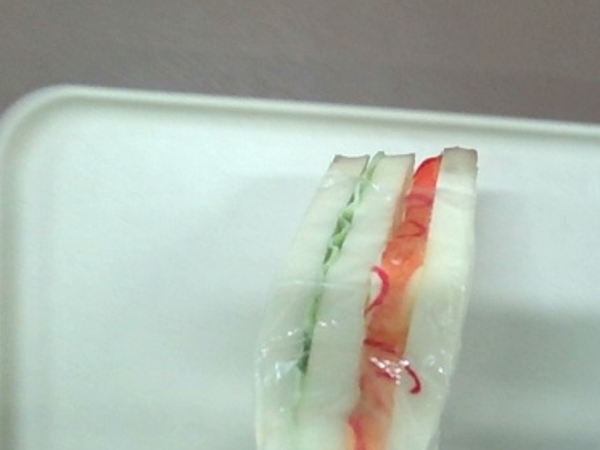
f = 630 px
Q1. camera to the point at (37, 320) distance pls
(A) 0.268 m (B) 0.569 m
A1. A

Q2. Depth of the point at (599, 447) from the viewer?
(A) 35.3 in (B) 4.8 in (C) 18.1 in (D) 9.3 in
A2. D

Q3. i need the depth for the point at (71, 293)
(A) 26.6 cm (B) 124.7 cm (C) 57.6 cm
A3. A

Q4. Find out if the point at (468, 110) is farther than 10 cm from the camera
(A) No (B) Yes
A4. B

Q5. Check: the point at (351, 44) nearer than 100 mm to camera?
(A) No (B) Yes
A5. A

